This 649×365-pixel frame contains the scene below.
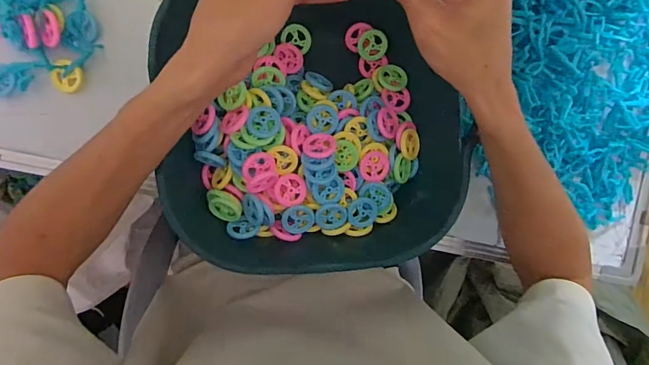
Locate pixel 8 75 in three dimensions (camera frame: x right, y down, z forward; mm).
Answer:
(-286, -97, 358)

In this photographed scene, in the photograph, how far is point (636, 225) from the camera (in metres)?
0.459

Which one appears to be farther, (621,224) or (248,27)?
(621,224)

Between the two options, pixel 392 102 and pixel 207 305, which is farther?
pixel 207 305

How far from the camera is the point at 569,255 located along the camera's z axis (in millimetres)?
364

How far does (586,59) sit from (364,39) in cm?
22.4

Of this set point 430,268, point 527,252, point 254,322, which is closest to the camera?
point 527,252

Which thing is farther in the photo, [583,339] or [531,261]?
[531,261]

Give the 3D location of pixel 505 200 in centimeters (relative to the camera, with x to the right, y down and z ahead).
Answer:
(15.9, 1.6, 34.9)

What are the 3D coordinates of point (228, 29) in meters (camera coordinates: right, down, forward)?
(-0.055, -0.088, 0.226)

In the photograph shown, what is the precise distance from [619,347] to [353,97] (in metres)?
0.708

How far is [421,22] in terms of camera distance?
25.4cm

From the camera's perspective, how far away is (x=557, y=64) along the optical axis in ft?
1.303

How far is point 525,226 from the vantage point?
363 millimetres

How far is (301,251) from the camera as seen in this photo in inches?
14.35

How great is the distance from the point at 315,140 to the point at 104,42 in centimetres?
22.5

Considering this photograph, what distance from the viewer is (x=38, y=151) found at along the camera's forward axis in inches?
14.91

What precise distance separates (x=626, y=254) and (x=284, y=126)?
0.422m

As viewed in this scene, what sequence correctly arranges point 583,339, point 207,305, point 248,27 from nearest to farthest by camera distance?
point 248,27
point 583,339
point 207,305

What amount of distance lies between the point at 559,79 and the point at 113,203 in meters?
0.429

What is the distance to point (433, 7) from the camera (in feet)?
0.815

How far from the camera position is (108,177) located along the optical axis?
0.267m

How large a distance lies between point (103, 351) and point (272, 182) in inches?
7.52
